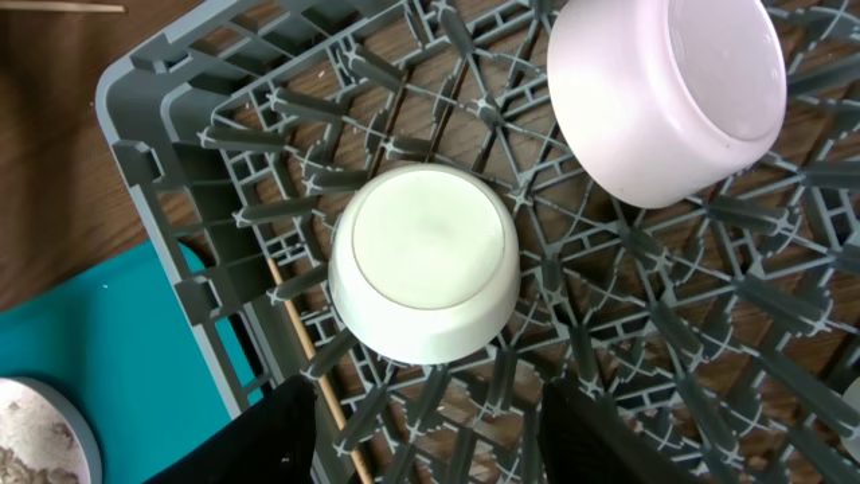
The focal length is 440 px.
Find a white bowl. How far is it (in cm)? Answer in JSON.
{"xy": [425, 253], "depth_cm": 22.7}
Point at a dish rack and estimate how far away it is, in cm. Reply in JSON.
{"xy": [251, 74], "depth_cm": 31.9}
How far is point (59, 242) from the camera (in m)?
0.426
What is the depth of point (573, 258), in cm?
29.7
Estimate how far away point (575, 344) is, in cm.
28.0
